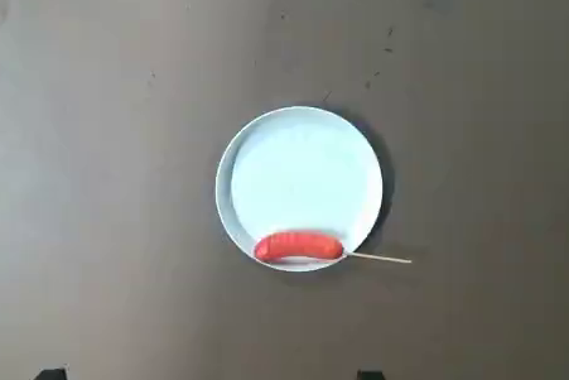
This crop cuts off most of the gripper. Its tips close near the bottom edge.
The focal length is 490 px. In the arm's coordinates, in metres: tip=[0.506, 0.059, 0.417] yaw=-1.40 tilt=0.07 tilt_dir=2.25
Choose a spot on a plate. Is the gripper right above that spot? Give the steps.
Plate: at (298, 169)
Where the gripper would land: (258, 198)
Error right in the image ≈ 0.044 m
Error up in the image ≈ 0.032 m
Image right, in the arm's axes = (cos(yaw), sin(yaw)) = (cos(-1.40), sin(-1.40)) = (0.170, -0.985)
Image up, in the arm's axes = (-sin(yaw), cos(yaw)) = (0.985, 0.170)
Move = error right × image right + error up × image up = 0.044 × (0.170, -0.985) + 0.032 × (0.985, 0.170) = (0.039, -0.038) m
Goal = tip + move = (0.506, 0.059) + (0.039, -0.038) = (0.545, 0.021) m
Distance to move = √(0.039² + (-0.038)²) = 0.054 m
Lined up (within 0.02 m)? 0.054 ≥ 0.02, so no
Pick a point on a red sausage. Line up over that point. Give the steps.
Red sausage: at (281, 245)
Where the gripper would land: (258, 198)
Error right in the image ≈ 0.026 m
Error up in the image ≈ -0.049 m
Image right, in the arm's axes = (cos(yaw), sin(yaw)) = (cos(-1.40), sin(-1.40)) = (0.170, -0.985)
Image up, in the arm's axes = (-sin(yaw), cos(yaw)) = (0.985, 0.170)
Move = error right × image right + error up × image up = 0.026 × (0.170, -0.985) + (-0.049) × (0.985, 0.170) = (-0.044, -0.034) m
Goal = tip + move = (0.506, 0.059) + (-0.044, -0.034) = (0.462, 0.025) m
Distance to move = √((-0.044)² + (-0.034)²) = 0.056 m
Lined up to begin with (within 0.02 m)? 0.056 ≥ 0.02, so no
